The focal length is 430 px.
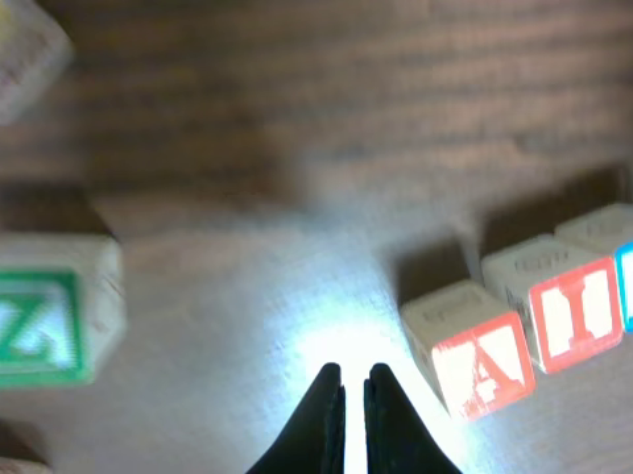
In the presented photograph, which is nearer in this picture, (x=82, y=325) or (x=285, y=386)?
(x=82, y=325)

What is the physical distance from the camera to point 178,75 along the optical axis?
12.3cm

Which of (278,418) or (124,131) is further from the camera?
(278,418)

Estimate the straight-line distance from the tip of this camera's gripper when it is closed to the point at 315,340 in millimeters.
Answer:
54

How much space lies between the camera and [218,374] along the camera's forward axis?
14.6 centimetres

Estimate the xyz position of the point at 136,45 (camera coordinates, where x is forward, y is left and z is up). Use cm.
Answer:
(12.0, 4.9, 5.2)

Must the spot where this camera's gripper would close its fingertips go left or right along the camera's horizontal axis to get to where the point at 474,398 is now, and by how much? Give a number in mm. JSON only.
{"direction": "right", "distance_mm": 41}

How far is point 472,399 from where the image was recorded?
12.7 centimetres

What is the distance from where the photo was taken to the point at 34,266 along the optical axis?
0.334 ft

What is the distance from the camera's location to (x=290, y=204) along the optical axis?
5.36 inches

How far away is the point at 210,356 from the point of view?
144 mm

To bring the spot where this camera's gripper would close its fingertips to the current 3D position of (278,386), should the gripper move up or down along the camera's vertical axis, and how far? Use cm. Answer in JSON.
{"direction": "down", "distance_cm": 1.8}

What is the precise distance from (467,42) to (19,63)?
12.2cm

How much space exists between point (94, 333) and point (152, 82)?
0.227 ft

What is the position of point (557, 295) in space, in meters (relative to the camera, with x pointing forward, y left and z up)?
(0.123, -0.073, -0.018)

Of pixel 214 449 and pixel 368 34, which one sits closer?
pixel 368 34

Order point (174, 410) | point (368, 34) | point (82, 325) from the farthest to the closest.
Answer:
point (174, 410) → point (368, 34) → point (82, 325)

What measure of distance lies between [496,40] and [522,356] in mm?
100

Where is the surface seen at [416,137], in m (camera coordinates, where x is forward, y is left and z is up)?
(0.136, -0.032, 0.032)

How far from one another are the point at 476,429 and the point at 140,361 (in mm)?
130

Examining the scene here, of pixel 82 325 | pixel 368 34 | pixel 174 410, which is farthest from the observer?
pixel 174 410

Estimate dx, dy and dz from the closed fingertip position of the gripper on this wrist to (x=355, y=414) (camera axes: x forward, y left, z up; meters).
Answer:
(0.062, -0.008, -0.032)

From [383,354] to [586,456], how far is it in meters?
0.11

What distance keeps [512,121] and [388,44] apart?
1.95 inches

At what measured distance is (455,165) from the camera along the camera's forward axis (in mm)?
140

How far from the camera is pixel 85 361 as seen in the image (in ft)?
0.35

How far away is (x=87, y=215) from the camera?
5.08 inches
